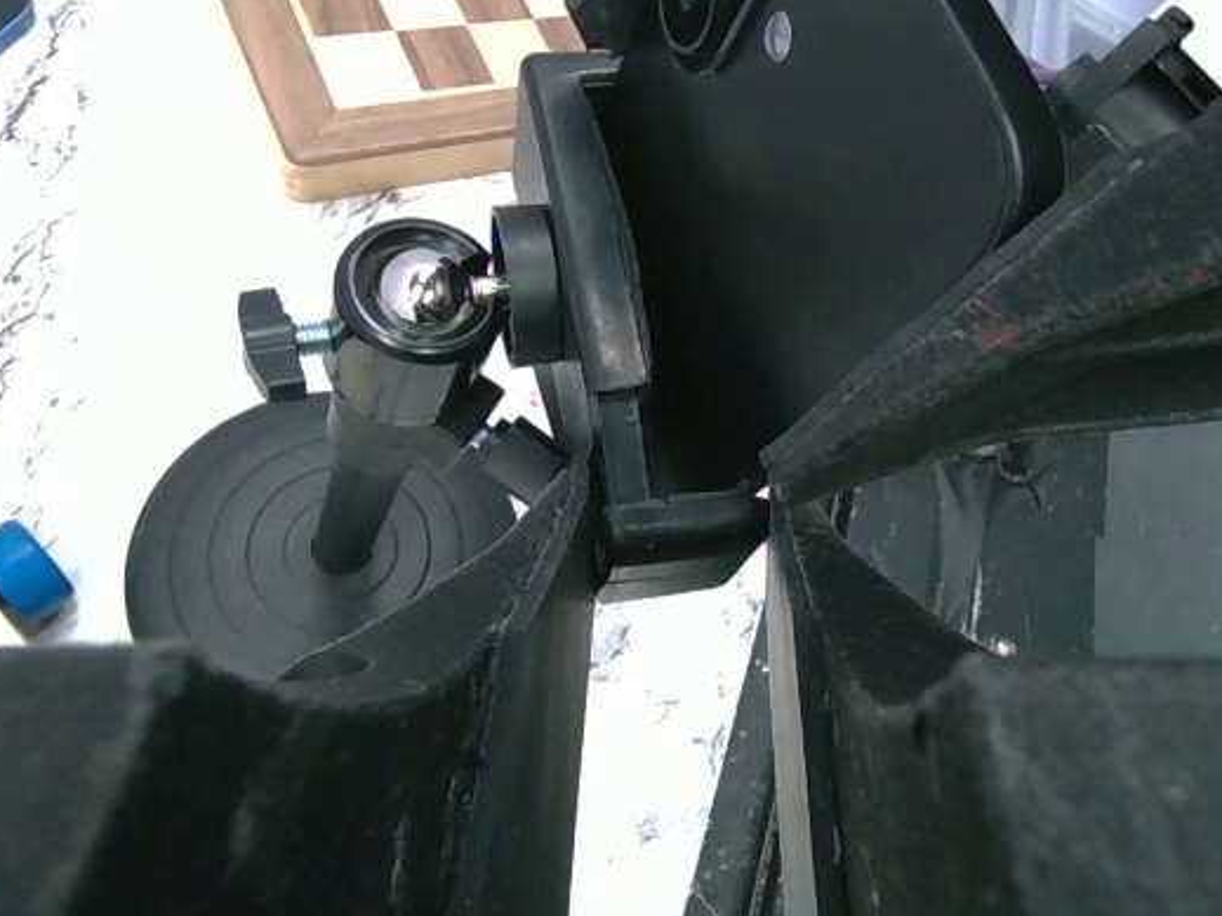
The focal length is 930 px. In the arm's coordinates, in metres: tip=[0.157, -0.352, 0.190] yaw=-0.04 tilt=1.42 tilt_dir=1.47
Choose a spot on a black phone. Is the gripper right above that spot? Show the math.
Black phone: at (825, 121)
Spot straight below the gripper: (685, 497)
Error right in the image ≈ -0.007 m (measured in the arm's xy plane; from this camera angle, the point appears right of the landing spot)
Error up in the image ≈ 0.022 m
Image right, in the arm's axes = (cos(yaw), sin(yaw)) = (cos(-0.04), sin(-0.04)) = (0.999, -0.040)
Image up, in the arm's axes = (-sin(yaw), cos(yaw)) = (0.040, 0.999)
Move = error right × image right + error up × image up = -0.007 × (0.999, -0.040) + 0.022 × (0.040, 0.999) = (-0.006, 0.022) m
Target = tip + move = (0.157, -0.352) + (-0.006, 0.022) = (0.151, -0.330) m
Distance to move = √((-0.006)² + 0.022²) = 0.023 m
Lined up (within 0.02 m)? 0.023 ≥ 0.02, so no
